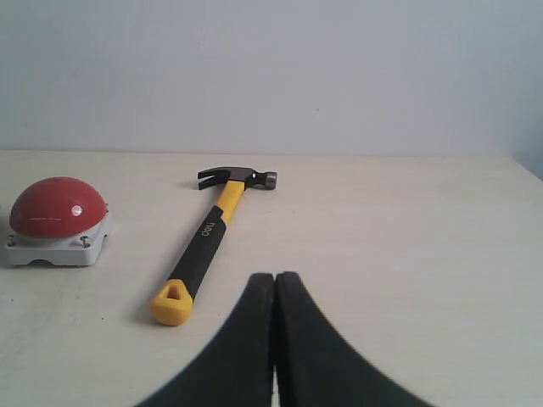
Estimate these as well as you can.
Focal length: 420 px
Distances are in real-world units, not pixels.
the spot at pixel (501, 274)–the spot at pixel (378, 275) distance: 5.0 inches
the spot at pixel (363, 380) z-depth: 2.7 inches
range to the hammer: 16.7 inches
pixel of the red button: (58, 208)
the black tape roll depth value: not in the image
